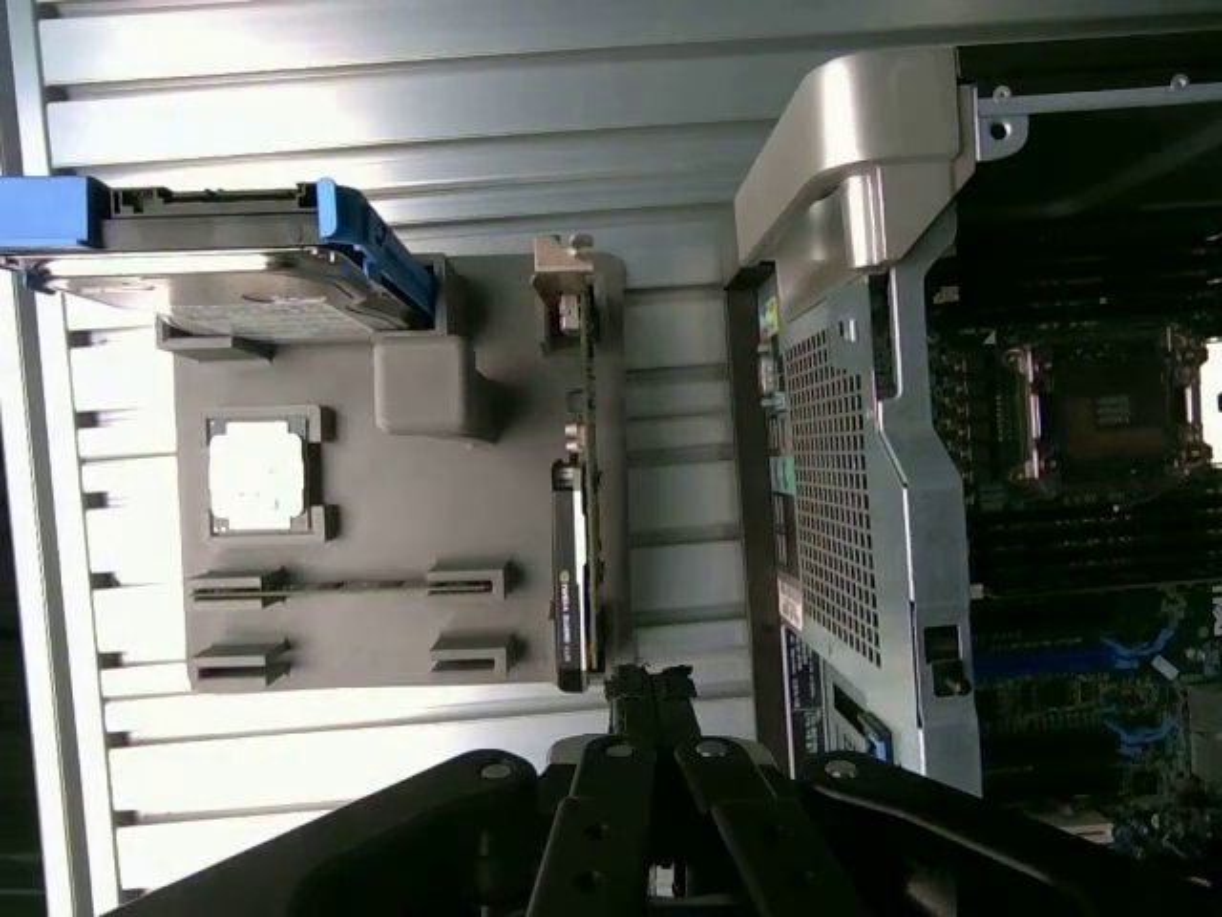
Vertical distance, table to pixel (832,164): 15.1 cm.
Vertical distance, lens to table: 36.3 cm.
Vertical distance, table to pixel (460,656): 2.4 cm.
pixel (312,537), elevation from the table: 1.7 cm.
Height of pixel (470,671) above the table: 2.2 cm.
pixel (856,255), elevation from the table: 14.5 cm.
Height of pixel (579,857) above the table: 28.6 cm.
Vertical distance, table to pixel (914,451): 14.7 cm.
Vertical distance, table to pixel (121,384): 0.0 cm.
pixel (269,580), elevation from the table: 2.3 cm.
